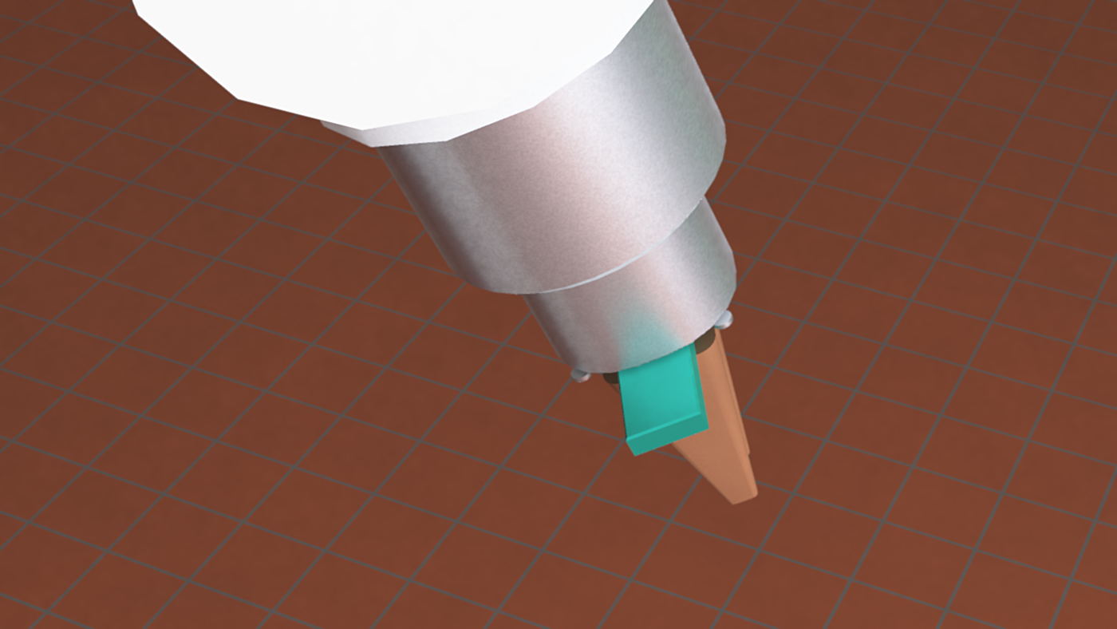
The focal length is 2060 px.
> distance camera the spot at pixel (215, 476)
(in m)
1.080 meters
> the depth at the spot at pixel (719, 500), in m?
1.067 meters
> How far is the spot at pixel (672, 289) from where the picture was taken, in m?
0.458 meters
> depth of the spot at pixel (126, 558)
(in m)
1.028 meters
